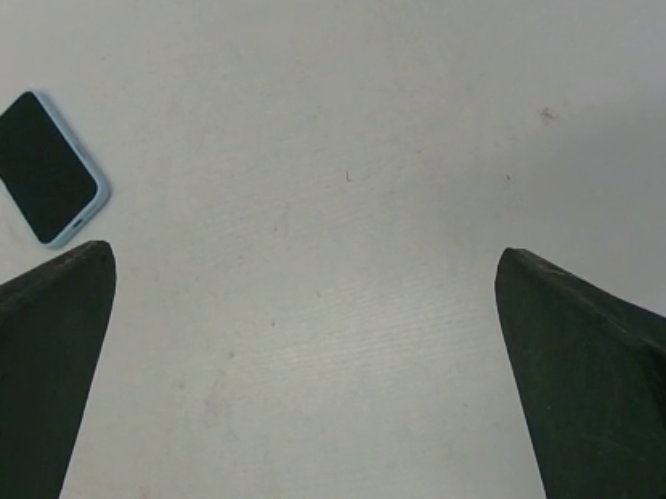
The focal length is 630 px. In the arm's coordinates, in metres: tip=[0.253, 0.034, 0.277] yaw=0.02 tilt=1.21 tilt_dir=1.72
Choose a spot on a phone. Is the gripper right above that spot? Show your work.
Phone: pixel (55, 185)
Where the gripper would land: (457, 341)
Gap right in the picture ≈ -0.322 m
Gap up in the picture ≈ 0.135 m
Picture right, in the arm's axes = (cos(yaw), sin(yaw)) = (cos(0.02), sin(0.02)) = (1.000, 0.020)
Picture up, in the arm's axes = (-sin(yaw), cos(yaw)) = (-0.020, 1.000)
Move = gap right * picture right + gap up * picture up = -0.322 * (1.000, 0.020) + 0.135 * (-0.020, 1.000) = (-0.325, 0.129) m
Target = tip + move = (0.253, 0.034) + (-0.325, 0.129) = (-0.072, 0.163) m
Distance to move = sqrt((-0.325)^2 + 0.129^2) = 0.350 m
Lined up (within 0.02 m)? 0.350 >= 0.02, so no
